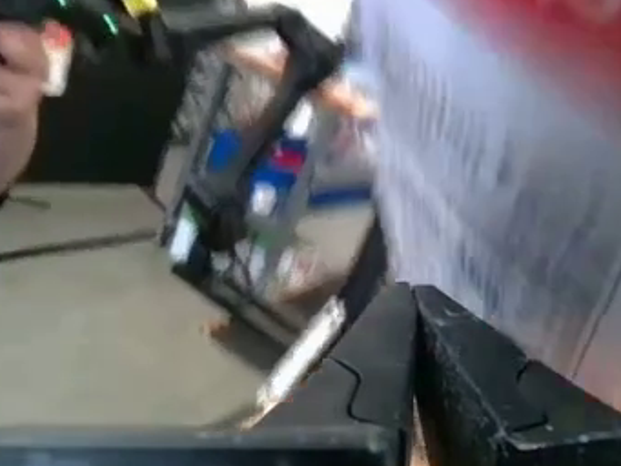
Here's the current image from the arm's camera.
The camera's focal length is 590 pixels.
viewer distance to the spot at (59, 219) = 3.06 m
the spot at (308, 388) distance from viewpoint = 0.07 m
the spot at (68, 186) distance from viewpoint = 3.40 m
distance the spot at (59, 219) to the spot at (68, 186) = 0.41 m
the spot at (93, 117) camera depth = 3.33 m
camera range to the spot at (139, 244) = 3.13 m
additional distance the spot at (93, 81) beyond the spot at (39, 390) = 1.29 m
